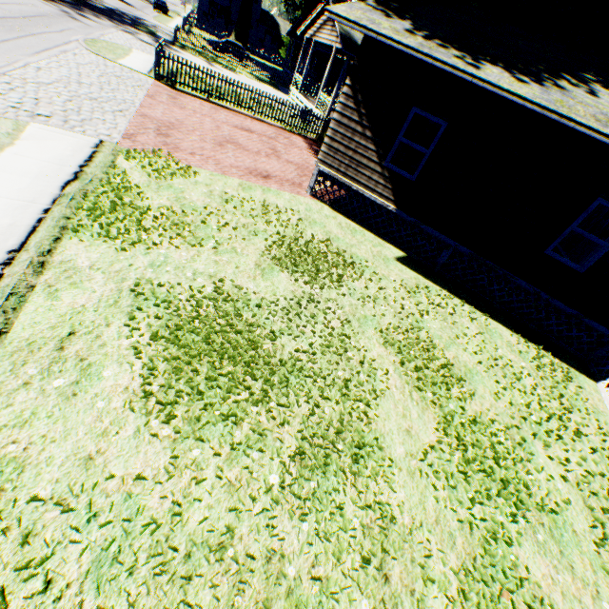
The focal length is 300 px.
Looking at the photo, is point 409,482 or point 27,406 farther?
point 409,482

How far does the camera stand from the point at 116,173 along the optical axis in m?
6.93

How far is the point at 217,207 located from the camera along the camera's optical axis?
24.8 feet

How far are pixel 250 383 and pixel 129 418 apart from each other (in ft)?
4.80

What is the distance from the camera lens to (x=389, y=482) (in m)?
3.81

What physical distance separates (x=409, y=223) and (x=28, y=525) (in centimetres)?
1000

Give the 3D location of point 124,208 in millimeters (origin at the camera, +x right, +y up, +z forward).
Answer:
(-3553, 1884, 6000)

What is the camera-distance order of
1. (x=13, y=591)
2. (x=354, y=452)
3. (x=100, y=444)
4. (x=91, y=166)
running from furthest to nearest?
(x=91, y=166) > (x=354, y=452) > (x=100, y=444) > (x=13, y=591)

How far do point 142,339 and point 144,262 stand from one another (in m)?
1.72

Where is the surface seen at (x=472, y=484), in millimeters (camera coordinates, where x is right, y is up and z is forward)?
(2368, -2542, 4293)

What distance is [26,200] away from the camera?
5.12 m

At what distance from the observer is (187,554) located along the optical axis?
8.55 feet

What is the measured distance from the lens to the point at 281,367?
15.1 feet

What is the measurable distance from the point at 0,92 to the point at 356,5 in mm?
9386

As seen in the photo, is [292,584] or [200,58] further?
[200,58]

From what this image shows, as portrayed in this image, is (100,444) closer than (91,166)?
Yes

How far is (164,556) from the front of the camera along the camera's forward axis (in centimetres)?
261

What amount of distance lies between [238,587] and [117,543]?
1.09 m

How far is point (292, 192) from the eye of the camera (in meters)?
10.3

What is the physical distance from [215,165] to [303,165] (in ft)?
16.0

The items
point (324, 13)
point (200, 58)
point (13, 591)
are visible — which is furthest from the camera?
point (200, 58)

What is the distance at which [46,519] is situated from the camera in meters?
2.52

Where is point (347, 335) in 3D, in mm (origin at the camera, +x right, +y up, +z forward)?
(817, -584, 5746)
